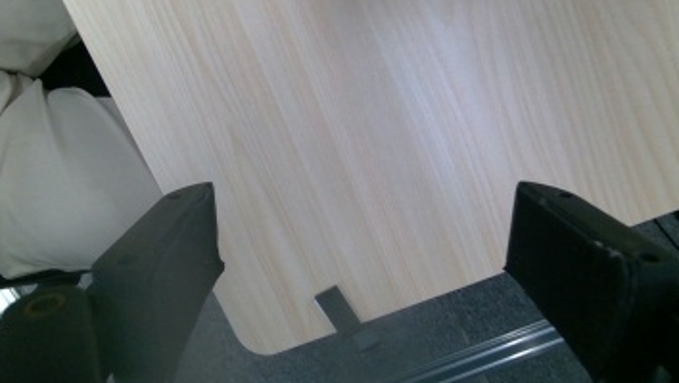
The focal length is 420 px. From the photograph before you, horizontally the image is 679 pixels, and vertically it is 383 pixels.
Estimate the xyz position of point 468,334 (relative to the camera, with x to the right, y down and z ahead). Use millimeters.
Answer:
(324, 358, 1063)

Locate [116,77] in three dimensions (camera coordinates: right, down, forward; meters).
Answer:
(-0.160, -0.082, 0.290)

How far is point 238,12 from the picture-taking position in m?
0.280

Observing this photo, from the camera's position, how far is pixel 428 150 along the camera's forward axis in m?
0.306

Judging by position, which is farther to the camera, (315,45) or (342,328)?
(342,328)

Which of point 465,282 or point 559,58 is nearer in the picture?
point 559,58

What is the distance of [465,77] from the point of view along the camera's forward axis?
0.962 ft

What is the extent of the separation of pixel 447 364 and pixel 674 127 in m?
0.926

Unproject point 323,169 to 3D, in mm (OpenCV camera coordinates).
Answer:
(-12, -17, 309)

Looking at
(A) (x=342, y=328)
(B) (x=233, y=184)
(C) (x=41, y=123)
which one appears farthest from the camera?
(C) (x=41, y=123)

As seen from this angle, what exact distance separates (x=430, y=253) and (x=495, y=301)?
811 mm

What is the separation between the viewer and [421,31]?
284 millimetres

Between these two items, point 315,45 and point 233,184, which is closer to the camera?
point 315,45

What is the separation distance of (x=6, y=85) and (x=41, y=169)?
0.389 ft

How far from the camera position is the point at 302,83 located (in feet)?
0.961

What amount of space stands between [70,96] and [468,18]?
39.3 centimetres

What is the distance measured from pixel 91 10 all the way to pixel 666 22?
393 mm

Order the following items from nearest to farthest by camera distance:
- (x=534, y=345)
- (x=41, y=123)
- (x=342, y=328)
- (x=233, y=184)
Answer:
(x=233, y=184) → (x=342, y=328) → (x=41, y=123) → (x=534, y=345)

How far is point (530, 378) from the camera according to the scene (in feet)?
3.584

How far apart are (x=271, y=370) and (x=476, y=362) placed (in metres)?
0.531

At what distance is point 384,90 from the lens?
29.5 centimetres

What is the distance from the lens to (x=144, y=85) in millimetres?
291

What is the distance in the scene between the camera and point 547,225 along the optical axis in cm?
8.6
